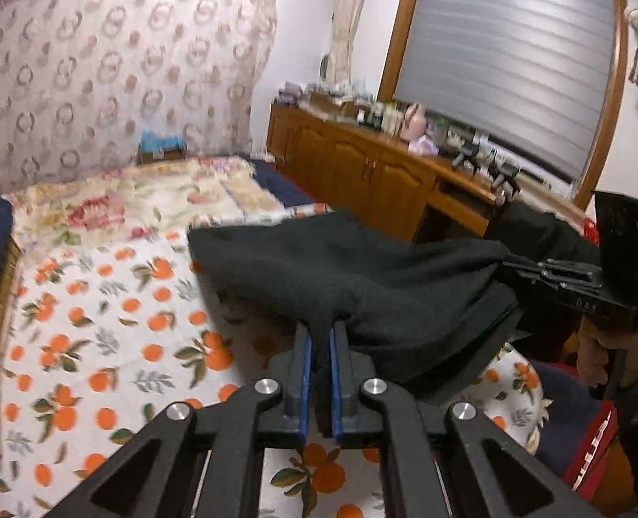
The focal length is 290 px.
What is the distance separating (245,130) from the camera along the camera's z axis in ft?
6.676

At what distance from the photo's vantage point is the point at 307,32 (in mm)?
1802

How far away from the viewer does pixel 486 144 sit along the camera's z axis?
138.7 cm

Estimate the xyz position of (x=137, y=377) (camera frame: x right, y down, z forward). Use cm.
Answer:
(-16.4, 10.7, 20.6)

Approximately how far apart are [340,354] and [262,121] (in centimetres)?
237.1

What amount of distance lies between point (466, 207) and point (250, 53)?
5.874 ft

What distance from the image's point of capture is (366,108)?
171.7 cm

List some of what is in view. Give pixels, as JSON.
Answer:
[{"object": "black garment", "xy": [372, 282]}]

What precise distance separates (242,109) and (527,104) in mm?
1930

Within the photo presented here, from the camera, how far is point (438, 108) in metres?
1.538

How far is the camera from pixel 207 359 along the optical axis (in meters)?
0.243

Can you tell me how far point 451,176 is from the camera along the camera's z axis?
116.1 cm

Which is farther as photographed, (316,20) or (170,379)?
(316,20)

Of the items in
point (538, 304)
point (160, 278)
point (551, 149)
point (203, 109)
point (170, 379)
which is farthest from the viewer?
point (203, 109)

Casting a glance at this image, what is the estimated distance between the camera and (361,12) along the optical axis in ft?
5.171

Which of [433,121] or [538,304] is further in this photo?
[433,121]

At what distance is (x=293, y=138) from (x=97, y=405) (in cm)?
209.5

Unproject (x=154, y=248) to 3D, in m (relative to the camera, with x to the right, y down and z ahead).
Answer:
(-0.227, -0.014, 0.349)
